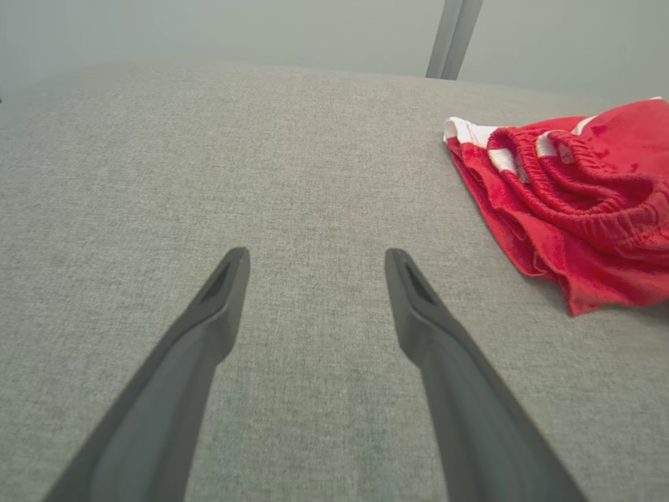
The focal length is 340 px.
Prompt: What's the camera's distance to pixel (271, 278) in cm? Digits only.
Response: 17.0

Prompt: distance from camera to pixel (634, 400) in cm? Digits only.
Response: 15.4

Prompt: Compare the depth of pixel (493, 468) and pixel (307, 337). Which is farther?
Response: pixel (307, 337)

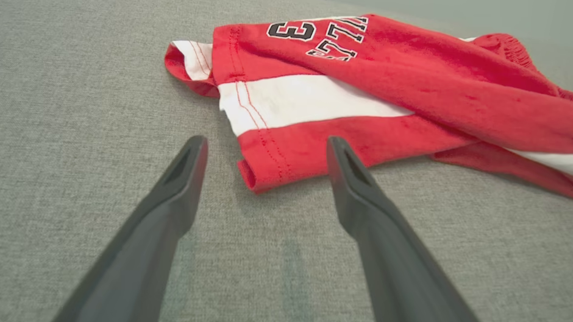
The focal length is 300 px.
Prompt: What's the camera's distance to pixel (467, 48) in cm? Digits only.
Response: 21.2

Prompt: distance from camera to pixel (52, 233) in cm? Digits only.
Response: 12.0

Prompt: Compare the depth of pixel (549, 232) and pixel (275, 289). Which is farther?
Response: pixel (549, 232)

